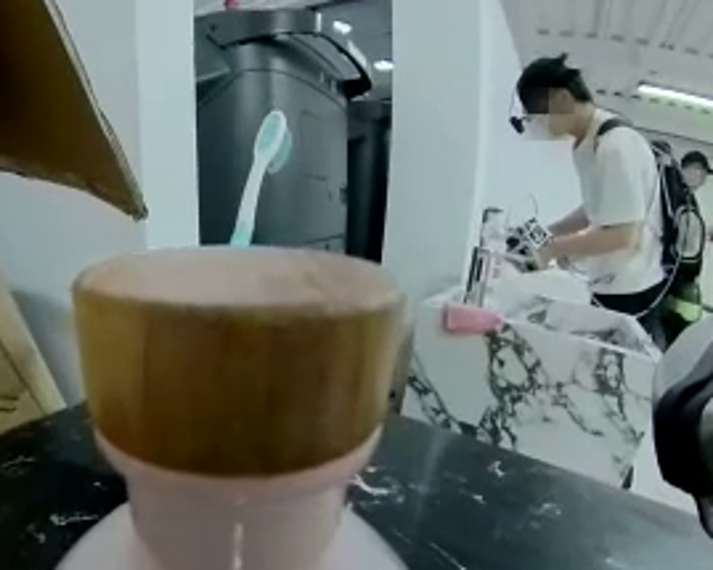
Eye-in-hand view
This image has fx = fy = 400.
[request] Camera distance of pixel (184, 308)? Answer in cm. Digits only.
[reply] 4
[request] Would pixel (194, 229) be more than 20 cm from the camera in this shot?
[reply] yes
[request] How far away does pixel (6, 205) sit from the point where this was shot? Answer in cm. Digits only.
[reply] 66
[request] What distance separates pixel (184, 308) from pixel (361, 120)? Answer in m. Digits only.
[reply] 1.44
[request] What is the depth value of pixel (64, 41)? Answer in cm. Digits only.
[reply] 14
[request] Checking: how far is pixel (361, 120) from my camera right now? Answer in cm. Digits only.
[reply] 138
